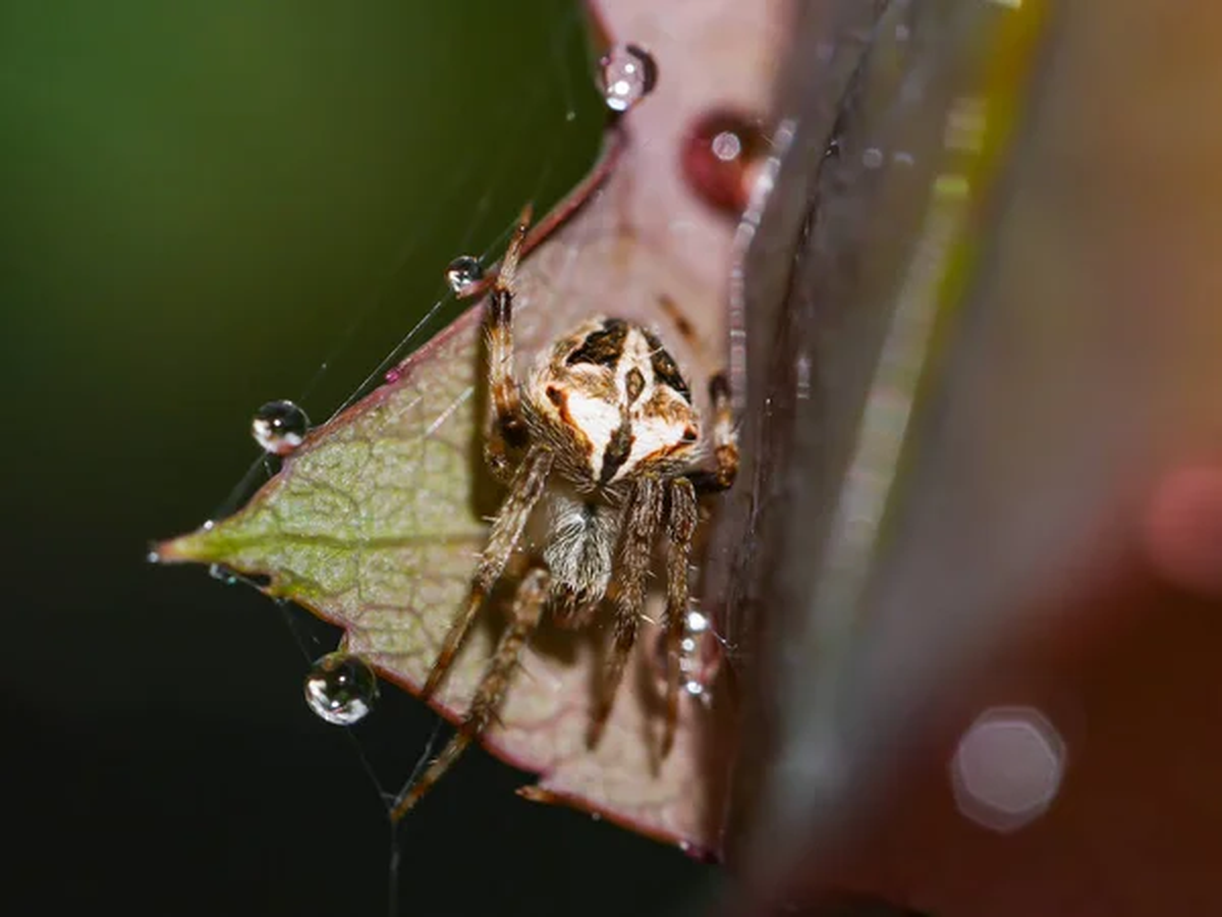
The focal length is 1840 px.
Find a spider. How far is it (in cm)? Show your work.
Pixel: (593, 502)
Edge pixels: (398, 820), (624, 325)
Size in the image = √((624 − 398)² + (820 − 325)²) = 544 px
Physical size ≈ 1.7 cm
Depth = focal length × physical size ÷ size in the image = 1840 × 1.7 ÷ 544 = 5.8 cm
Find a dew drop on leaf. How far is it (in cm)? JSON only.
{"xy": [724, 157], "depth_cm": 5.1}
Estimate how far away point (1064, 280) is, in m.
0.050
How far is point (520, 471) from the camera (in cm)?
5.3
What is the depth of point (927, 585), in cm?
5.1
